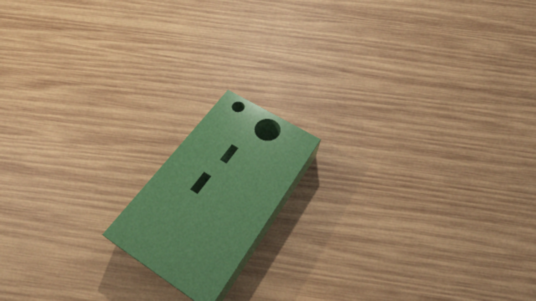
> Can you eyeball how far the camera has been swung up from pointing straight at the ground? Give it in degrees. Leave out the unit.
29
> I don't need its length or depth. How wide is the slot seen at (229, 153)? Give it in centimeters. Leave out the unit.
0.9
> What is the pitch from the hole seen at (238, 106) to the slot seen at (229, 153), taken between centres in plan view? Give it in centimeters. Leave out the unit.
6.3
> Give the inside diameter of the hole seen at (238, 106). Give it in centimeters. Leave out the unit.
1.5
